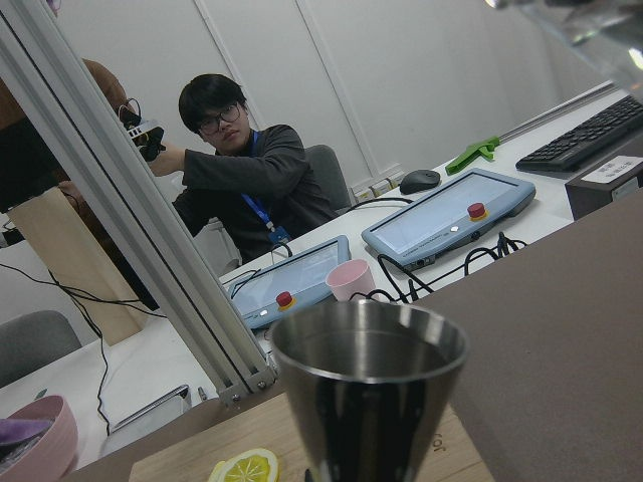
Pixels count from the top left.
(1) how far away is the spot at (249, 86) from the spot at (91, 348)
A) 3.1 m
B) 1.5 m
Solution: B) 1.5 m
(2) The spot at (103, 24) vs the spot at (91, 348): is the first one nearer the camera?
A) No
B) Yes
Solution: A) No
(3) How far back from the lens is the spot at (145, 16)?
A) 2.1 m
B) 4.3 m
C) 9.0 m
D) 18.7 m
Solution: A) 2.1 m
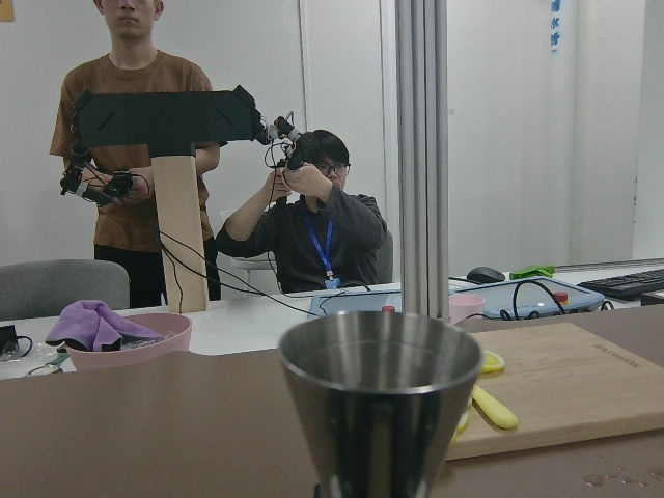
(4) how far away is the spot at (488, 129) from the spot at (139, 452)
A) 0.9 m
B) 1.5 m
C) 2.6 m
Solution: C) 2.6 m
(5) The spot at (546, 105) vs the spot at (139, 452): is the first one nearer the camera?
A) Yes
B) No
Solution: B) No
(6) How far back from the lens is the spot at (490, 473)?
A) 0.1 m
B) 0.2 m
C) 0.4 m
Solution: C) 0.4 m
